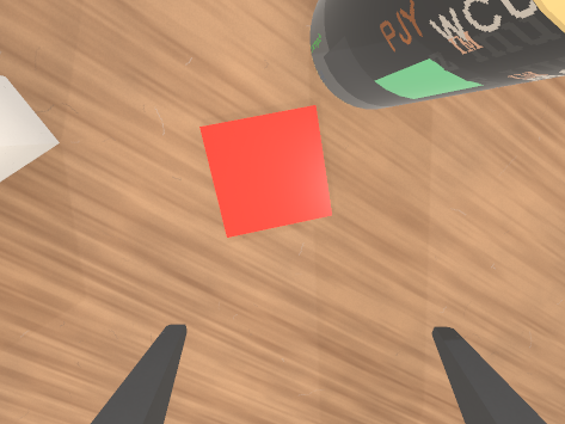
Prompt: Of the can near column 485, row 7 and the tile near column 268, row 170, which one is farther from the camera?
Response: The tile.

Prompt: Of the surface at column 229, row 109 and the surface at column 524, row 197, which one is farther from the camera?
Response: The surface at column 524, row 197.

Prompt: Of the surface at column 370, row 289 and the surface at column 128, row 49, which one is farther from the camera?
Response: The surface at column 370, row 289.

